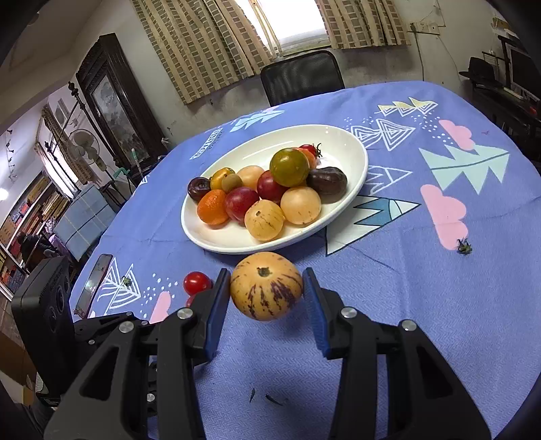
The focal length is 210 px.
Q: How far away does the spot at 230,102 sit from the point where this was shot?
[a] 126.8 centimeters
[b] 62.6 centimeters
[c] 30.9 centimeters
[d] 257.0 centimeters
A: a
Q: distance camera the spot at 419,103
[a] 28.5 centimeters
[b] 64.3 centimeters
[c] 42.8 centimeters
[d] 96.5 centimeters
A: a
Q: I'd like to know the distance between the spot at 137,159 and the spot at 303,331.
[a] 409.7 centimeters
[b] 192.0 centimeters
[c] 874.3 centimeters
[d] 1865.4 centimeters
A: b
Q: Guess how far the spot at 303,331 is from the lens.
[a] 134.1 centimeters
[b] 63.6 centimeters
[c] 14.3 centimeters
[d] 30.1 centimeters
A: c
Q: Which one is more distant from the lens: the spot at 377,343 or the spot at 137,159?
[a] the spot at 137,159
[b] the spot at 377,343
A: a
Q: Is the spot at 394,69 further away from the camera than the spot at 216,311?
[a] Yes
[b] No
A: a
